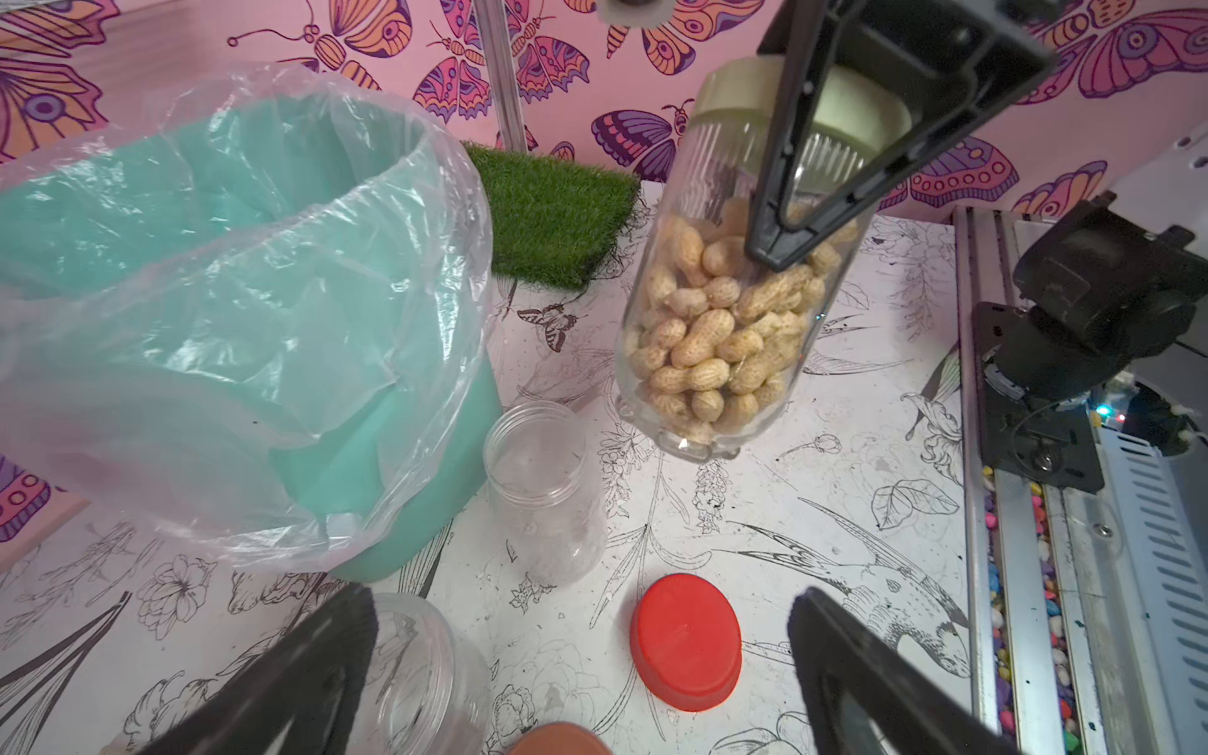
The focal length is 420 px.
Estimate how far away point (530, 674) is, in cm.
28.7
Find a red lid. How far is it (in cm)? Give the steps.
Position in the image: (686, 640)
Edge pixels: (630, 642), (740, 642)
Span in the image = 740 - 630 = 110 px
Real span: about 6.8 cm
Distance = focal length * real span / span in the image = 420 * 6.8 / 110 = 26.0 cm
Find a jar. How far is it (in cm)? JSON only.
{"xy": [564, 554], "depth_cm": 28.6}
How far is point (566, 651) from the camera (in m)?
0.29
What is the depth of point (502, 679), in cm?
28.7
